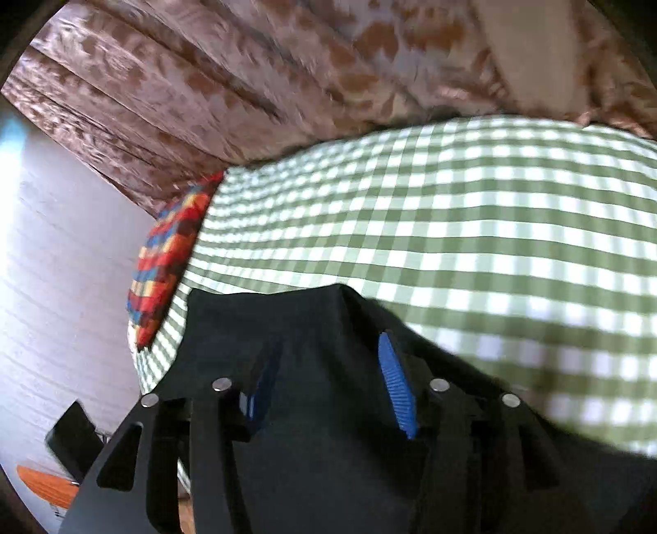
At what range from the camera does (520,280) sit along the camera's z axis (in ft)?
0.429

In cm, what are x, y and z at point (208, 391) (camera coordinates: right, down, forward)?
(-3.8, 3.7, 6.9)

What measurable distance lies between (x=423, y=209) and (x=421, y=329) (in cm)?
10.2

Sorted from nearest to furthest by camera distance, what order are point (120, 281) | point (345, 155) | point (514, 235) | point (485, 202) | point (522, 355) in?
point (522, 355) → point (514, 235) → point (485, 202) → point (345, 155) → point (120, 281)

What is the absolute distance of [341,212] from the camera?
256 mm

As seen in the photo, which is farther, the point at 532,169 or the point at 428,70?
the point at 428,70

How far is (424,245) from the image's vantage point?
18.6 cm

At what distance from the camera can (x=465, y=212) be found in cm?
17.4

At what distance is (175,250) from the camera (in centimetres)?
44.9

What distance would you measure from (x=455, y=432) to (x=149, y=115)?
54.0 cm

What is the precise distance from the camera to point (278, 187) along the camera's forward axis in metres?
0.370

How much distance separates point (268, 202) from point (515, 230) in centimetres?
33.3

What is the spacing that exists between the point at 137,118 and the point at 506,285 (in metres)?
0.641

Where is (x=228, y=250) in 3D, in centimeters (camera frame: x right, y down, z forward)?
(-16.5, -4.1, 39.5)

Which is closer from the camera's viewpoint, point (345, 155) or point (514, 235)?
point (514, 235)

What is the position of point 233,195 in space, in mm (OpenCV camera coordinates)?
(-191, -160, 466)

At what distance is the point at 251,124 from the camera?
322 mm

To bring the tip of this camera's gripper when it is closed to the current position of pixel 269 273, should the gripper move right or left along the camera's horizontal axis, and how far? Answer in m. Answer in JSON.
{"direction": "left", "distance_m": 0.067}

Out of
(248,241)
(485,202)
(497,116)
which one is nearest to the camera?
(485,202)

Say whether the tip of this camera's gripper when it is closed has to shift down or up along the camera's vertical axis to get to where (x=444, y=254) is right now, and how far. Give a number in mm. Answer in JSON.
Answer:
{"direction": "up", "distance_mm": 52}

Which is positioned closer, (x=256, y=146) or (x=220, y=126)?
(x=220, y=126)

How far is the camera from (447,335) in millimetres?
147

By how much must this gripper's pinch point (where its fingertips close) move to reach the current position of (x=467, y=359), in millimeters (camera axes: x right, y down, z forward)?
(85, 16, 4)

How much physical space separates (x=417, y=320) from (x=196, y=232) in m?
0.485

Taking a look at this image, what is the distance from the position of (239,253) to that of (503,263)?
0.339 meters

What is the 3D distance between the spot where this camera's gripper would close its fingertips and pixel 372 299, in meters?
0.073

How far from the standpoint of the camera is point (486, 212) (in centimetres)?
16.3
